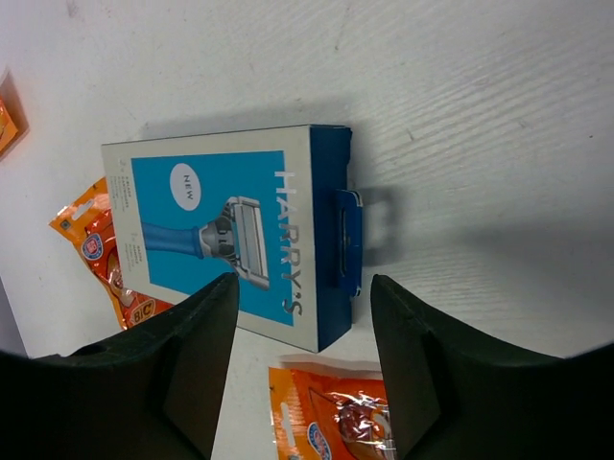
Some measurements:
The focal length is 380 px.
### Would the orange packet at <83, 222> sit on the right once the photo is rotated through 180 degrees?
yes

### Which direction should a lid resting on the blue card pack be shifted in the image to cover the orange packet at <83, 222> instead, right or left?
left

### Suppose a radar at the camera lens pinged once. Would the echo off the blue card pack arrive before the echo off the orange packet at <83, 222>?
yes

